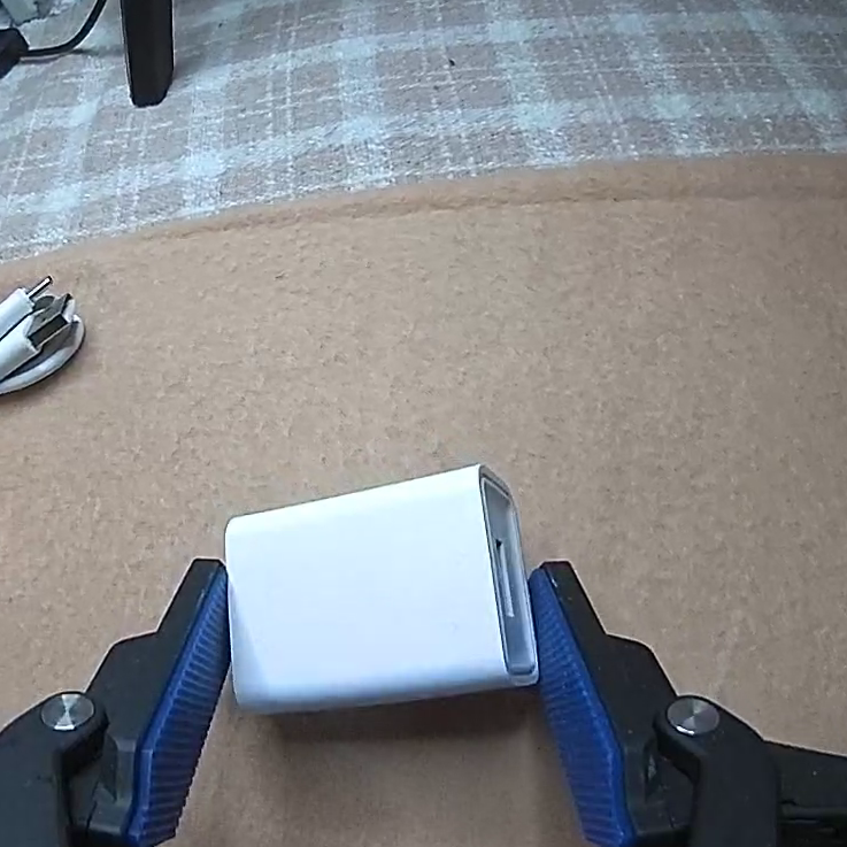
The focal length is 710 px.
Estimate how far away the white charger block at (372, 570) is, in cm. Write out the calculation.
Actual span ≈ 3.3 cm
Edge pixels: (362, 491), (389, 701)
Span in the image = sqrt((389 - 362)^2 + (701 - 491)^2) = 212 px
Distance from the camera = focal length * actual span / span in the image = 710 * 3.3 / 212 = 11.1 cm
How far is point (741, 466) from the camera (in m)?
0.134
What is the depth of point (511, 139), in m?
0.181
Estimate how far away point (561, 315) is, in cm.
15.5
